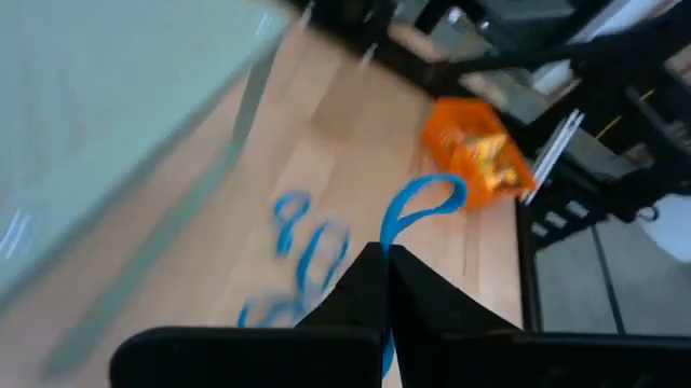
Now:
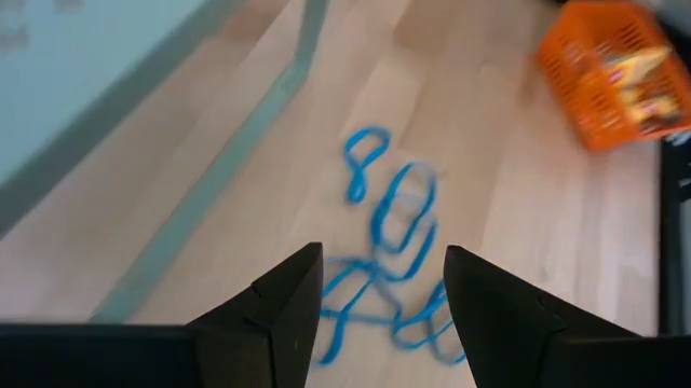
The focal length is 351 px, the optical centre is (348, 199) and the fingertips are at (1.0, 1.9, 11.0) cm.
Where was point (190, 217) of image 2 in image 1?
[137, 271]
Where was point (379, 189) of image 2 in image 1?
[303, 242]
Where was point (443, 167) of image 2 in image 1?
[353, 224]
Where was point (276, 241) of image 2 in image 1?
[215, 291]
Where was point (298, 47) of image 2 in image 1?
[234, 132]
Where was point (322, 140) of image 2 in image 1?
[254, 205]
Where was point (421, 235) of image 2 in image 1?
[337, 278]
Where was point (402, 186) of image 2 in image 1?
[321, 240]
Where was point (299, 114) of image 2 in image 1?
[235, 184]
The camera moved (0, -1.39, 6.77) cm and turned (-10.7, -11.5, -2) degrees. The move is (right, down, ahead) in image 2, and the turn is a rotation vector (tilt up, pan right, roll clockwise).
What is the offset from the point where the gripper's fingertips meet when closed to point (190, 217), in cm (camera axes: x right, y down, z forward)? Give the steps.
Match in image 1: (137, 271)
Lens distortion: small
Corrected for the turn = (137, 271) rotated by (10.7, 11.5, 2) degrees = (225, 195)
Disparity in x = 225 - 190 = 35 px
Pixels from centre = 225 - 348 = -123 px
Depth = (focal length * move right - pixels from centre * move ahead) / disparity = (351 * 0 - (-123) * 6.77) / 35 = (0 - (-832.71)) / 35 = 832.71 / 35 = 23.8 cm
Right of the camera = (x - centre x) * depth / focal length = (190 - 348) * 23.8 / 351 = -10.7 cm
Down from the camera = (y - centre y) * depth / focal length = (217 - 199) * 23.8 / 351 = 1.2 cm
From the fingertips = (right, down, depth) - fingertips = (-10.7, 1.2, 23.8) - (1.0, 1.9, 11.0) = (-11.7, -0.7, 12.8) cm
Between the fingers? no
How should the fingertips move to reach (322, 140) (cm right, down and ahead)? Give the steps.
Match in image 1: (254, 205)
Lens distortion: small
Corrected for the turn = (254, 205) rotated by (10.7, 11.5, 2) degrees = (327, 138)
Disparity in x = 327 - 322 = 5 px, too small to triangulate
Depth by eye: about 28.0 cm
Right of the camera = (x - centre x) * depth / focal length = (322 - 348) * 28.0 / 351 = -2.1 cm
Down from the camera = (y - centre y) * depth / focal length = (140 - 199) * 28.0 / 351 = -4.7 cm
From the fingertips = (right, down, depth) - fingertips = (-2.1, -4.7, 28.0) - (1.0, 1.9, 11.0) = (-3.1, -6.6, 17.0) cm
Between the fingers? no
